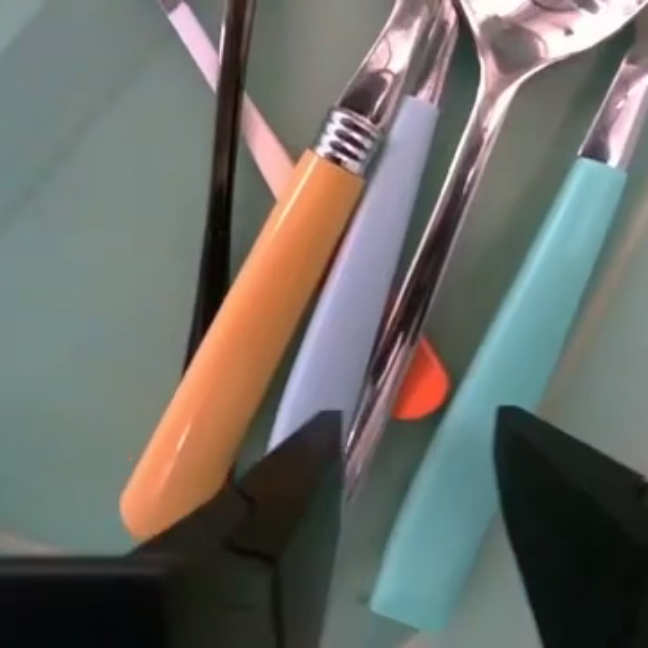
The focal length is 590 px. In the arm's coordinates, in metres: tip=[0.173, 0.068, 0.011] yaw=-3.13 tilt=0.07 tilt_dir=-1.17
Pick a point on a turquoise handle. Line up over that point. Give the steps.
Turquoise handle: at (506, 380)
Where the gripper would land: (414, 389)
Offset right in the picture: about 0.019 m
Offset up in the picture: about 0.004 m
Picture right, in the arm's axes = (cos(yaw), sin(yaw)) = (cos(-3.13), sin(-3.13)) = (-1.000, -0.012)
Picture up, in the arm's axes = (-sin(yaw), cos(yaw)) = (0.012, -1.000)
Move = offset right * picture right + offset up * picture up = 0.019 * (-1.000, -0.012) + 0.004 * (0.012, -1.000) = (-0.019, -0.004) m
Target = tip + move = (0.173, 0.068) + (-0.019, -0.004) = (0.154, 0.064) m
Distance to move = sqrt((-0.019)^2 + (-0.004)^2) = 0.019 m
Lined up before moving (within 0.02 m)? 0.019 < 0.02, so yes
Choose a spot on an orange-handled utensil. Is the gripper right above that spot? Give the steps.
Orange-handled utensil: at (227, 342)
Where the gripper would land: (414, 389)
Offset right in the picture: about -0.037 m
Offset up in the picture: about 0.015 m
Picture right, in the arm's axes = (cos(yaw), sin(yaw)) = (cos(-3.13), sin(-3.13)) = (-1.000, -0.012)
Picture up, in the arm's axes = (-sin(yaw), cos(yaw)) = (0.012, -1.000)
Move = offset right * picture right + offset up * picture up = -0.037 * (-1.000, -0.012) + 0.015 * (0.012, -1.000) = (0.037, -0.015) m
Target = tip + move = (0.173, 0.068) + (0.037, -0.015) = (0.210, 0.053) m
Distance to move = sqrt(0.037^2 + (-0.015)^2) = 0.040 m
Lined up (within 0.02 m)? 0.040 >= 0.02, so no
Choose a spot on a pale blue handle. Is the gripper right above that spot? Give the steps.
Pale blue handle: at (353, 270)
Where the gripper would land: (414, 389)
Offset right in the picture: about -0.013 m
Offset up in the picture: about 0.028 m
Picture right, in the arm's axes = (cos(yaw), sin(yaw)) = (cos(-3.13), sin(-3.13)) = (-1.000, -0.012)
Picture up, in the arm's axes = (-sin(yaw), cos(yaw)) = (0.012, -1.000)
Move = offset right * picture right + offset up * picture up = -0.013 * (-1.000, -0.012) + 0.028 * (0.012, -1.000) = (0.013, -0.028) m
Target = tip + move = (0.173, 0.068) + (0.013, -0.028) = (0.186, 0.040) m
Distance to move = sqrt(0.013^2 + (-0.028)^2) = 0.031 m
Lined up (within 0.02 m)? 0.031 >= 0.02, so no
